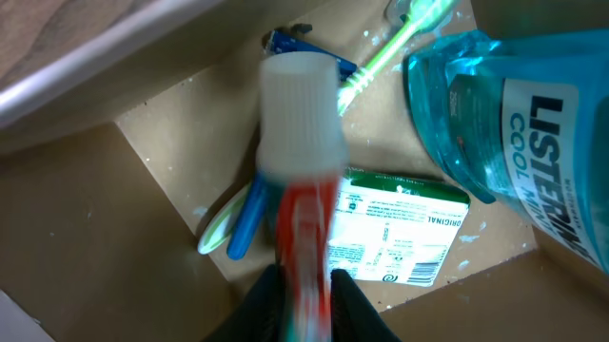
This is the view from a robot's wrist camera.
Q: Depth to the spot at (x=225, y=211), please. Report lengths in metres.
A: 0.168 metres
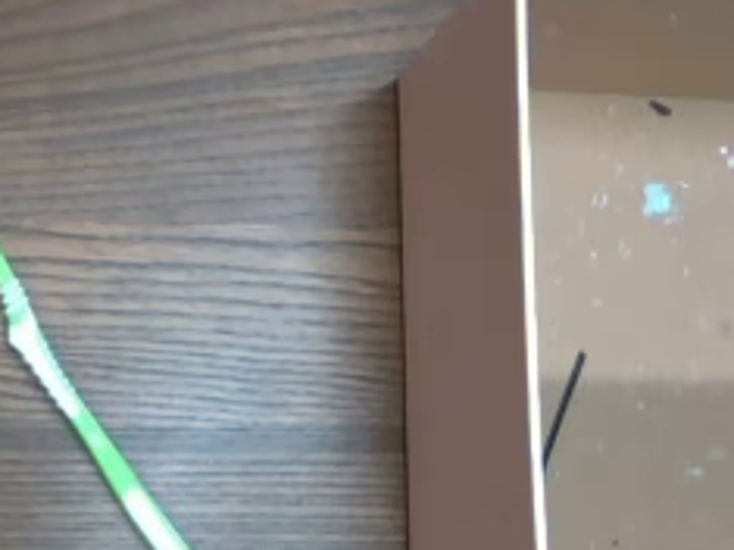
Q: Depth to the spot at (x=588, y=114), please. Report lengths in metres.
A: 0.420 metres
